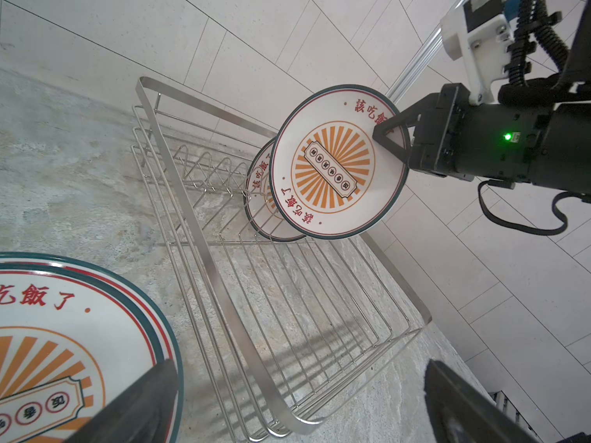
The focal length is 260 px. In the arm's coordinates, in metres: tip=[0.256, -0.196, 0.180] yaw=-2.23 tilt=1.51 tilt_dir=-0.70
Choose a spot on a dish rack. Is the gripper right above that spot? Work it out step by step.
Dish rack: pixel (302, 315)
Spot straight below the gripper: below the image
Error right in the image ≈ 0.127 m
Error up in the image ≈ 0.212 m
Image right, in the arm's axes = (cos(yaw), sin(yaw)) = (cos(-2.23), sin(-2.23)) = (-0.612, -0.790)
Image up, in the arm's axes = (-sin(yaw), cos(yaw)) = (0.790, -0.612)
Move = error right × image right + error up × image up = 0.127 × (-0.612, -0.790) + 0.212 × (0.790, -0.612) = (0.090, -0.230) m
Goal = tip + move = (0.256, -0.196) + (0.090, -0.230) = (0.346, -0.426) m
Length of the move = √(0.090² + (-0.230)²) = 0.247 m
Lined up (within 0.02 m)? 0.247 ≥ 0.02, so no
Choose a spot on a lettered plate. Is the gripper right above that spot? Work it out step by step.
Lettered plate: pixel (53, 333)
Spot straight below the gripper: below the image
Error right in the image ≈ -0.107 m
Error up in the image ≈ 0.070 m
Image right, in the arm's axes = (cos(yaw), sin(yaw)) = (cos(-2.23), sin(-2.23)) = (-0.612, -0.790)
Image up, in the arm's axes = (-sin(yaw), cos(yaw)) = (0.790, -0.612)
Move = error right × image right + error up × image up = -0.107 × (-0.612, -0.790) + 0.070 × (0.790, -0.612) = (0.121, 0.042) m
Goal = tip + move = (0.256, -0.196) + (0.121, 0.042) = (0.377, -0.154) m
Length of the move = √(0.121² + 0.042²) = 0.128 m
Lined up (within 0.02 m)? 0.128 ≥ 0.02, so no
